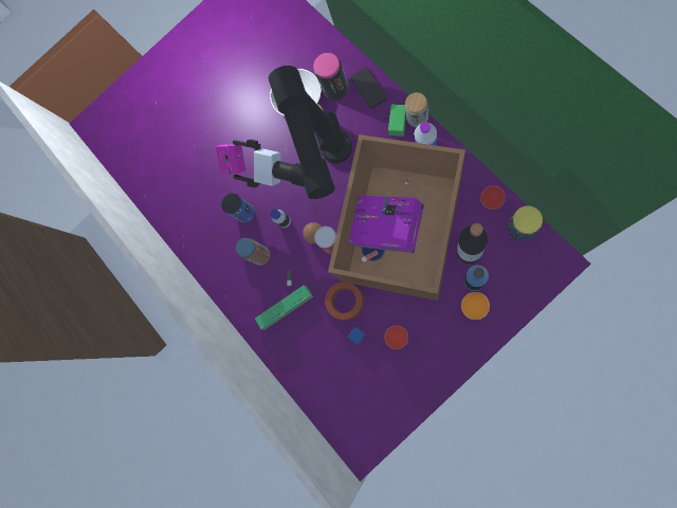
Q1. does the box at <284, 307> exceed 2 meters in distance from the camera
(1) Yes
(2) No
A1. 2

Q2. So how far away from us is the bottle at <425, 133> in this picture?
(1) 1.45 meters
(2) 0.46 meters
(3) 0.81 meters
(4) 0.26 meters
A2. 1

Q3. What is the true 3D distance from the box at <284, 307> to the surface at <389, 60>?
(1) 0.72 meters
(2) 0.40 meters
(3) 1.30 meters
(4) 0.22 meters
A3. 3

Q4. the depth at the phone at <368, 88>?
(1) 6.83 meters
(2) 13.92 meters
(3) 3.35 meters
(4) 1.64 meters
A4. 4

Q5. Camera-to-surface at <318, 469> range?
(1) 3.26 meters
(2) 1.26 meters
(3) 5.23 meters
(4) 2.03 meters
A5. 2

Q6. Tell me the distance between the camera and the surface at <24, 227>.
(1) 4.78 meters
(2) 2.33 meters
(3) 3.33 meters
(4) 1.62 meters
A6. 2

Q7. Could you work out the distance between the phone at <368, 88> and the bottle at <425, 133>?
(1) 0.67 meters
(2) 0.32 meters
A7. 2

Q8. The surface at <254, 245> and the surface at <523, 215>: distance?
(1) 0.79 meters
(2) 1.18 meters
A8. 1

